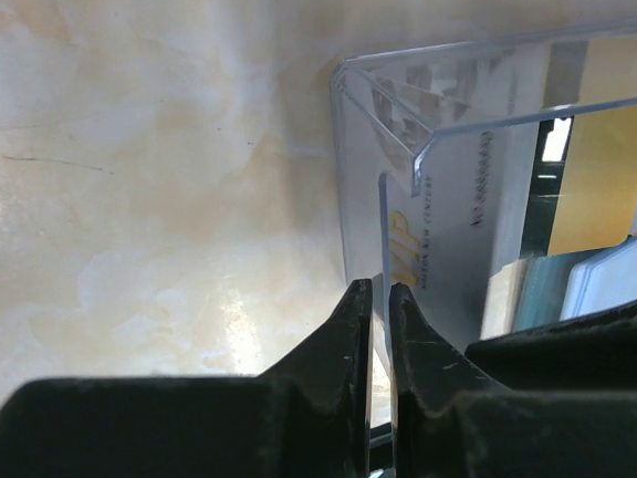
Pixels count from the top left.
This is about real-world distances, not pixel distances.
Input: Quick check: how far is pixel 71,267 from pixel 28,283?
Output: It's about 0.012 m.
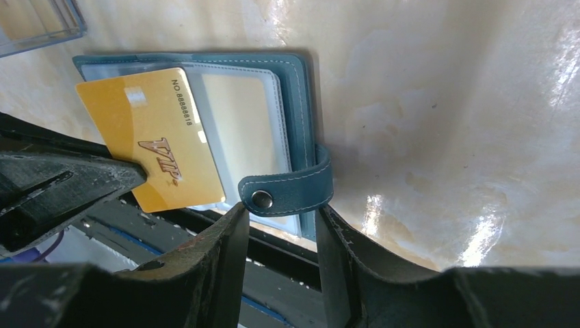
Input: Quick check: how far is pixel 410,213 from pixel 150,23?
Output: It's about 0.156 m.
